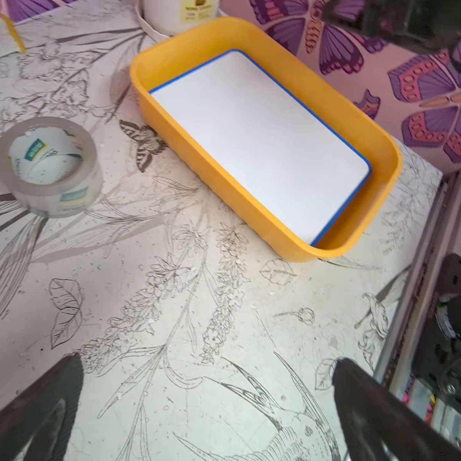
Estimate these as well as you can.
lateral correction for the tape roll - Left.
tool-frame up/down offset to the tape roll - Up: 0.009 m.
the tape roll offset from the gripper tips along pointing direction - 0.269 m.
